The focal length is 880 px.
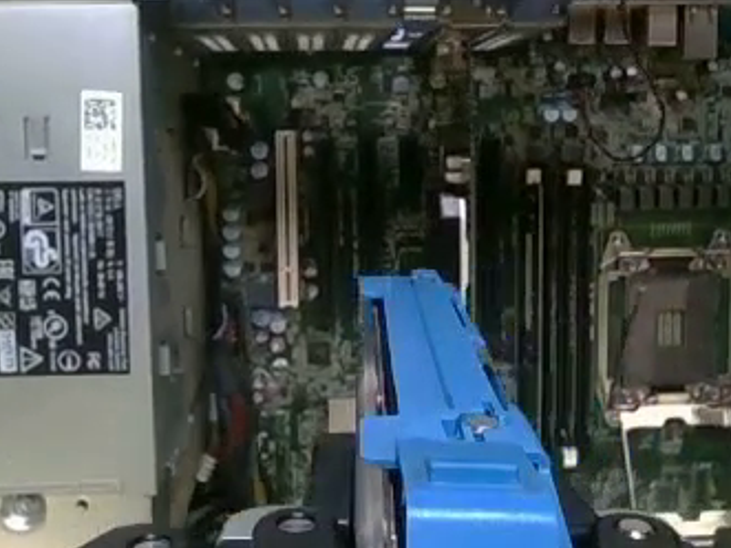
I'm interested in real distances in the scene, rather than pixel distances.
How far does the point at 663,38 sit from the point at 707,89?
0.050 meters

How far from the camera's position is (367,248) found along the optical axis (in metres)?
0.434

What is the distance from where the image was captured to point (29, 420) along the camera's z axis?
290mm

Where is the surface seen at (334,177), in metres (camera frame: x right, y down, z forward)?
(-0.015, -0.048, 0.427)

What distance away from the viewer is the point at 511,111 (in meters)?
0.428

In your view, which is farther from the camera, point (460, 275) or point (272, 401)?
point (272, 401)

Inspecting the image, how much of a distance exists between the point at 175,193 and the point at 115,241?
6.5cm

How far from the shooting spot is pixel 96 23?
0.270 metres

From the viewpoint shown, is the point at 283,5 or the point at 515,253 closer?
the point at 283,5

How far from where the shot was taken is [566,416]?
17.77 inches

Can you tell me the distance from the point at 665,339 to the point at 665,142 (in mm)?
101

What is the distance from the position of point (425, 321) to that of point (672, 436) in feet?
1.033

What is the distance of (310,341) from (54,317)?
0.566 ft

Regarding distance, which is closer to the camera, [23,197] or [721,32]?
[23,197]

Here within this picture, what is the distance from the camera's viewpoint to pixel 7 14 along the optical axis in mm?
268

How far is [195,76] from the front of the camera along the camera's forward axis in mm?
392

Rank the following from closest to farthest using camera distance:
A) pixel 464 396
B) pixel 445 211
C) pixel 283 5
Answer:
pixel 464 396 < pixel 283 5 < pixel 445 211

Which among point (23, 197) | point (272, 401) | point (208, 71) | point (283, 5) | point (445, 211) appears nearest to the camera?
point (23, 197)

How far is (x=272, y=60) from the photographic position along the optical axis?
41.7 cm

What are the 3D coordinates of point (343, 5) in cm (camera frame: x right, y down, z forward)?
(-0.8, -9.2, 29.2)

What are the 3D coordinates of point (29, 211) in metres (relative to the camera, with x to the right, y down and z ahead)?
(-0.108, -0.020, 0.279)

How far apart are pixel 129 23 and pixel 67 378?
11.7cm

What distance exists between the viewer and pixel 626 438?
456mm
